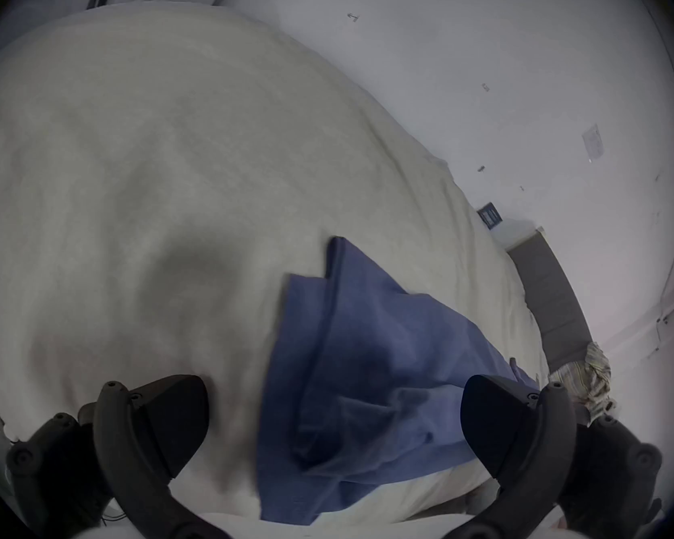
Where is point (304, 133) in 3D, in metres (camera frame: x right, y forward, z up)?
(-0.036, 0.224, 0.151)

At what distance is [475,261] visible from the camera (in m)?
0.476

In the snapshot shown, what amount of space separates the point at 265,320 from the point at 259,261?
0.035 metres

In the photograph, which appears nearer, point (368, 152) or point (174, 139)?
point (174, 139)

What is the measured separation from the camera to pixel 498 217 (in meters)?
1.169

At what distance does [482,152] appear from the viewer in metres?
0.930

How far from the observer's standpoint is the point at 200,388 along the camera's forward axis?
0.232ft

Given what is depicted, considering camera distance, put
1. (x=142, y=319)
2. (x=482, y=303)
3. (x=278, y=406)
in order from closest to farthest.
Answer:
(x=142, y=319) < (x=278, y=406) < (x=482, y=303)

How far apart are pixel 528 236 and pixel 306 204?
1578mm

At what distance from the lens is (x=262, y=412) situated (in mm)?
92

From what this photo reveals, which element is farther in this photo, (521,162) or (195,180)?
(521,162)

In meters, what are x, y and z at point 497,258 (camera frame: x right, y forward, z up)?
(0.651, 0.784, 0.041)

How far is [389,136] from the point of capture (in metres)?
0.466

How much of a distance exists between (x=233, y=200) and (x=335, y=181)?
0.116 meters

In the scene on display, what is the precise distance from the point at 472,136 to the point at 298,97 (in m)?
1.043

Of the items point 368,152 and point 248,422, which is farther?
point 368,152

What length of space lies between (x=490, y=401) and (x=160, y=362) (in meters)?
0.130

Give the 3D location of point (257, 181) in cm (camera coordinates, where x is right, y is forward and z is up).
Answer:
(-5.8, 15.2, 6.4)

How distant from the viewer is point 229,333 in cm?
10.1

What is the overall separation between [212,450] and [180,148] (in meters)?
0.177

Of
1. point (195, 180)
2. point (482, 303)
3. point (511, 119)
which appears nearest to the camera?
point (195, 180)

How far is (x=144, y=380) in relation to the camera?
6.6 centimetres

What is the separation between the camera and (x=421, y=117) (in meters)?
0.884
